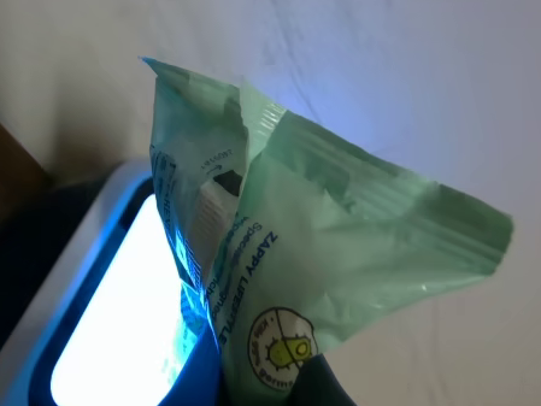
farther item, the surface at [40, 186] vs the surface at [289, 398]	the surface at [40, 186]
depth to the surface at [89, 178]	20.2 centimetres
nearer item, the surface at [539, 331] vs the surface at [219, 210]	the surface at [219, 210]
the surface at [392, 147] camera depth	19.1 centimetres
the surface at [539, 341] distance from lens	29.9 centimetres
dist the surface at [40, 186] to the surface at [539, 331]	34.3 centimetres
